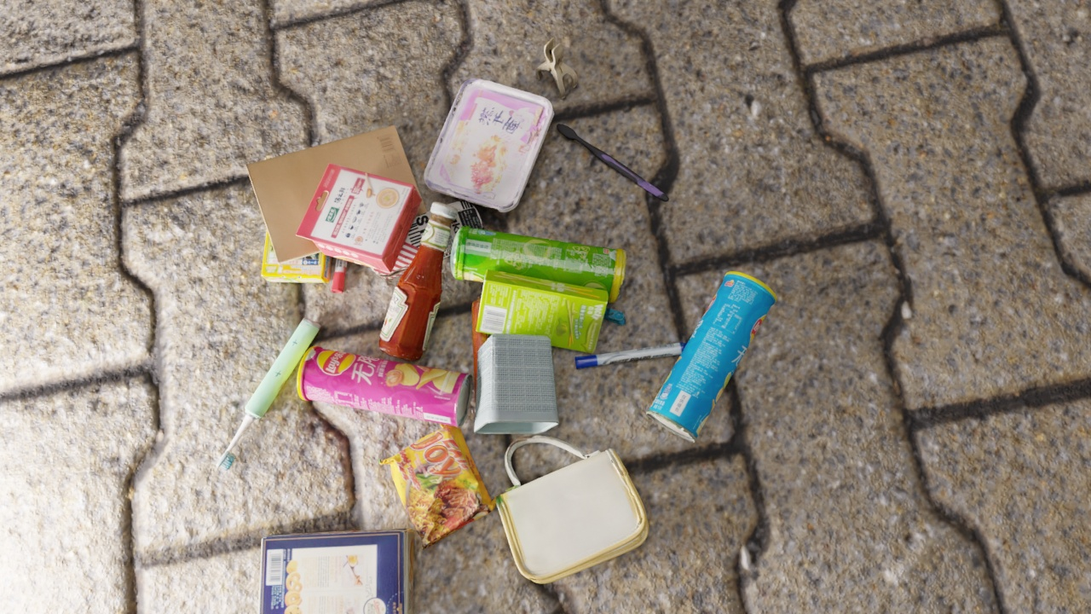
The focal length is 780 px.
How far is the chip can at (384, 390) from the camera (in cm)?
99.4
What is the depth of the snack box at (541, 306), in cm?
99.1
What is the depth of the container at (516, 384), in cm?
96.9
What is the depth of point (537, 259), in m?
0.97
